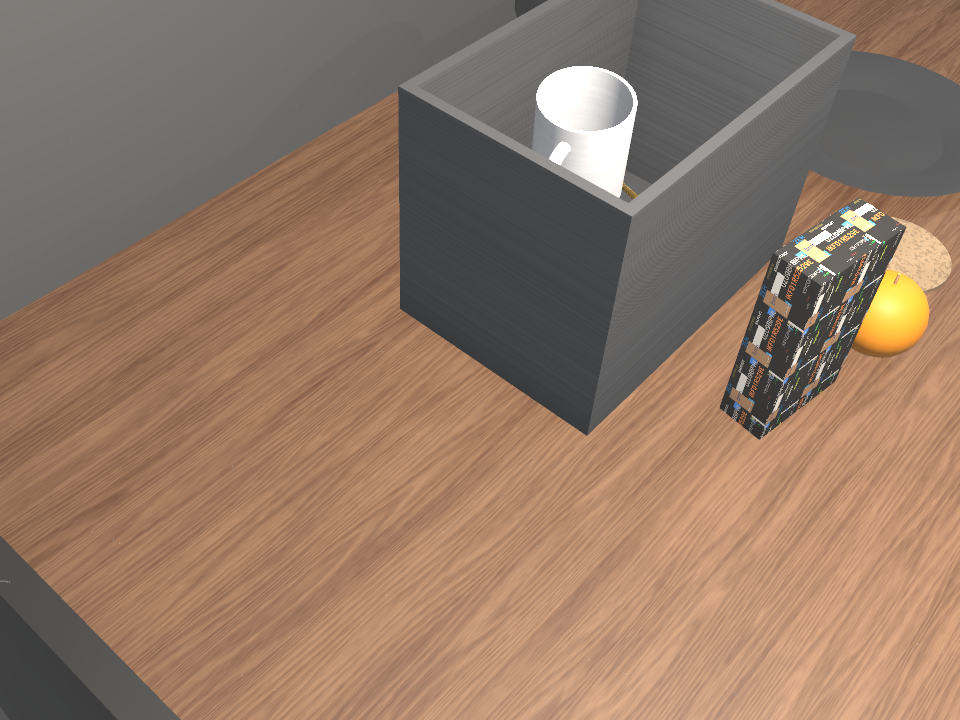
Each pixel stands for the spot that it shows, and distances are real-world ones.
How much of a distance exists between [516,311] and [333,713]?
1.019ft

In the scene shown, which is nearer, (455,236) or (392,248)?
(455,236)

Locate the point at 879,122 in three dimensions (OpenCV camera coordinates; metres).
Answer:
(0.424, -0.252, 1.104)

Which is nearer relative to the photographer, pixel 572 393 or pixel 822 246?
pixel 822 246

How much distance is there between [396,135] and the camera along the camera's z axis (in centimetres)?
105.3

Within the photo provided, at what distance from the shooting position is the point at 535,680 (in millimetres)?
670

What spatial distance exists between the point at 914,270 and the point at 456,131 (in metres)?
0.48

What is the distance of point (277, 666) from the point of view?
2.189ft

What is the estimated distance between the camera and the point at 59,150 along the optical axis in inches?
40.56

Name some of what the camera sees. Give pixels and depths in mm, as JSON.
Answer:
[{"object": "plate", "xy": [892, 129], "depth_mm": 1097}]

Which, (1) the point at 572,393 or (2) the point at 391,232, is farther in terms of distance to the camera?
(2) the point at 391,232

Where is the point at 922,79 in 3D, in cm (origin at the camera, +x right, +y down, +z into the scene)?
(48.6, -30.8, 114.4)

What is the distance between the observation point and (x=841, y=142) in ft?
3.53

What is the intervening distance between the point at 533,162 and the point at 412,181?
0.431 feet

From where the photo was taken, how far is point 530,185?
69.0 centimetres

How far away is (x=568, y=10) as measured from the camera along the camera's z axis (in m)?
0.83

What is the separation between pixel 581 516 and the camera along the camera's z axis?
756mm

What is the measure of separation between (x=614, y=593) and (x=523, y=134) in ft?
1.28
